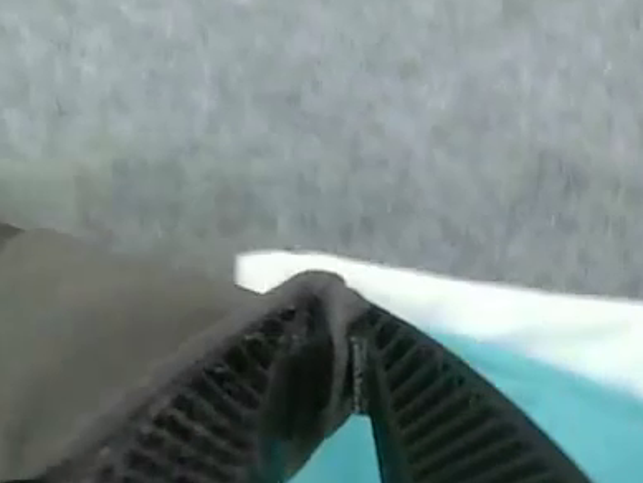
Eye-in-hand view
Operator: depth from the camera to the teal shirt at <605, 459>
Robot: 22.6 cm
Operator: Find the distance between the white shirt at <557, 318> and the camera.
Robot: 25.1 cm
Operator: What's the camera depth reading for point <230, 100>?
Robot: 26.3 cm
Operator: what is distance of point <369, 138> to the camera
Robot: 26.8 cm
